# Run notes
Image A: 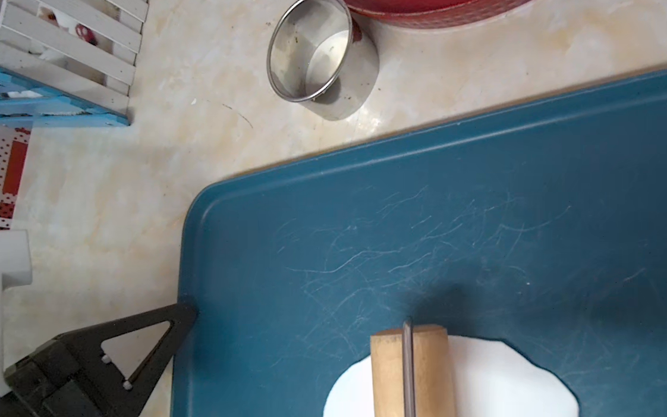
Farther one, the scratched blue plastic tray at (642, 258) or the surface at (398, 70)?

the surface at (398, 70)

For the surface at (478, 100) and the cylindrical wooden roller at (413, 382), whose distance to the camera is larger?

the surface at (478, 100)

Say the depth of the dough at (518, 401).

18 cm

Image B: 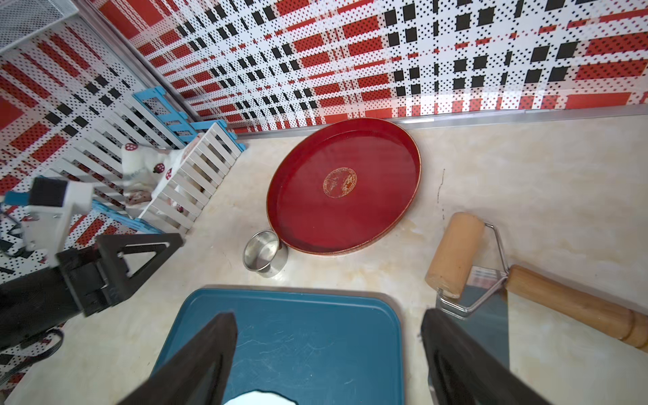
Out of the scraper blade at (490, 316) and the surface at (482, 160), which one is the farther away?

the surface at (482, 160)

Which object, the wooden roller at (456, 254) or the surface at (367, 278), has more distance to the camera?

the surface at (367, 278)

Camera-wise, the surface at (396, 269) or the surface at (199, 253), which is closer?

the surface at (396, 269)

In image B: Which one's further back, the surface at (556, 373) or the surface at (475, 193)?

the surface at (475, 193)

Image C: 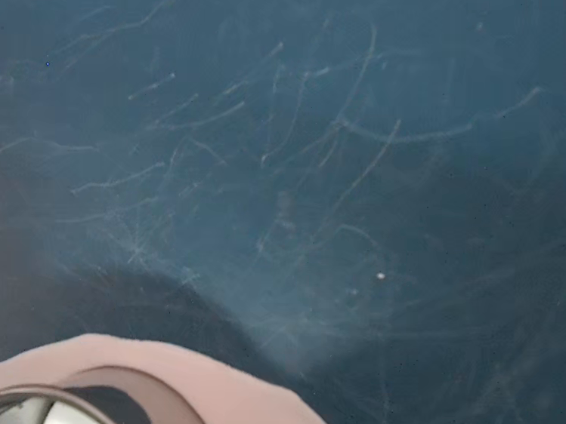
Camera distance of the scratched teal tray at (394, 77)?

12 cm

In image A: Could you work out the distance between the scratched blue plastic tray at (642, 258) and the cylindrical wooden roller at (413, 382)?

12 cm

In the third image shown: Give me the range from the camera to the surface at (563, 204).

11 cm

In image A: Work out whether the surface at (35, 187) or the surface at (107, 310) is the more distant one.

the surface at (35, 187)

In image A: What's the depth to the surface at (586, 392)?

17 cm

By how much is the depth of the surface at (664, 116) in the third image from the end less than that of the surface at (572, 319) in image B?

6 cm

